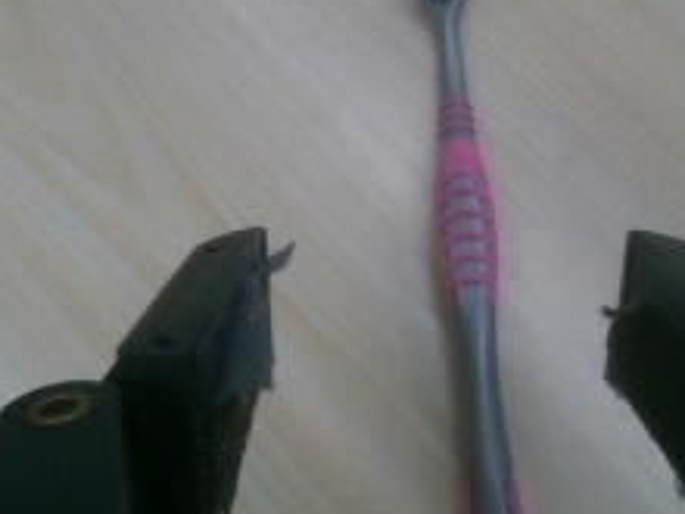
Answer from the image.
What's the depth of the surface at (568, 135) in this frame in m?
0.160m
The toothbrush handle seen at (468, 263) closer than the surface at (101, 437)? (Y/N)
N
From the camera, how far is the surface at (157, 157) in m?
0.163m
